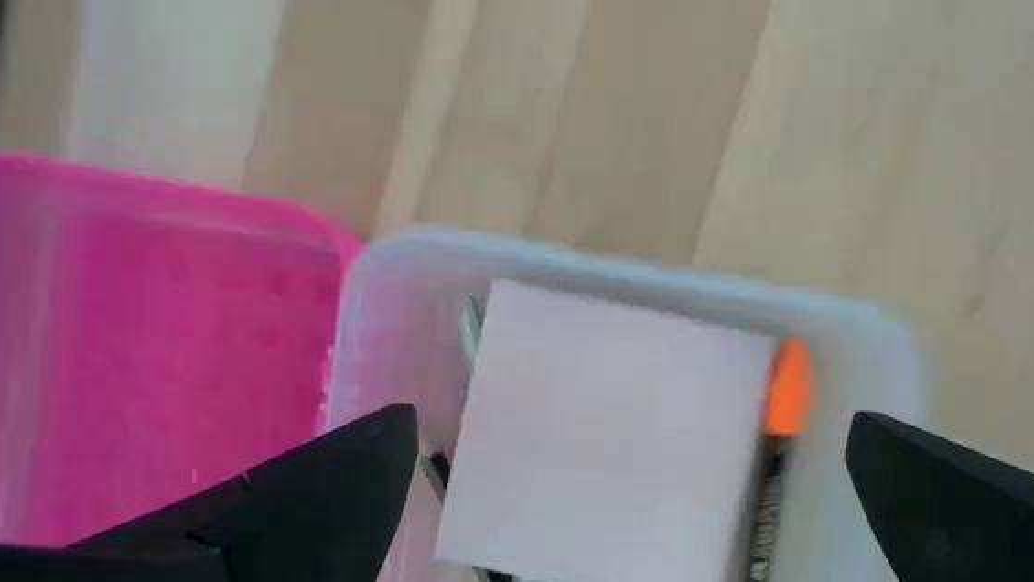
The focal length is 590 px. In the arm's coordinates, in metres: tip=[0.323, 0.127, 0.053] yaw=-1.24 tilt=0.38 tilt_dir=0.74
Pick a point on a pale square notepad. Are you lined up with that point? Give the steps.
Pale square notepad: at (612, 440)
Going straight down, the gripper lands at: (647, 408)
Offset right in the picture ≈ -0.009 m
Offset up in the picture ≈ -0.008 m
Picture right, in the arm's axes = (cos(yaw), sin(yaw)) = (cos(-1.24), sin(-1.24)) = (0.325, -0.946)
Picture up, in the arm's axes = (-sin(yaw), cos(yaw)) = (0.946, 0.325)
Move = offset right * picture right + offset up * picture up = -0.009 * (0.325, -0.946) + (-0.008) * (0.946, 0.325) = (-0.010, 0.006) m
Goal = tip + move = (0.323, 0.127) + (-0.010, 0.006) = (0.313, 0.133) m
Length of the move = sqrt((-0.010)^2 + 0.006^2) = 0.012 m
Lined up (within 0.02 m)? 0.012 < 0.02, so yes
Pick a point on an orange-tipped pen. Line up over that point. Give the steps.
Orange-tipped pen: at (789, 388)
Going straight down, the gripper lands at: (647, 408)
Offset right in the picture ≈ 0.035 m
Offset up in the picture ≈ 0.005 m
Picture right, in the arm's axes = (cos(yaw), sin(yaw)) = (cos(-1.24), sin(-1.24)) = (0.325, -0.946)
Picture up, in the arm's axes = (-sin(yaw), cos(yaw)) = (0.946, 0.325)
Move = offset right * picture right + offset up * picture up = 0.035 * (0.325, -0.946) + 0.005 * (0.946, 0.325) = (0.016, -0.031) m
Goal = tip + move = (0.323, 0.127) + (0.016, -0.031) = (0.339, 0.096) m
Length of the move = sqrt(0.016^2 + (-0.031)^2) = 0.035 m
Lined up already (within 0.02 m)? 0.035 >= 0.02, so no
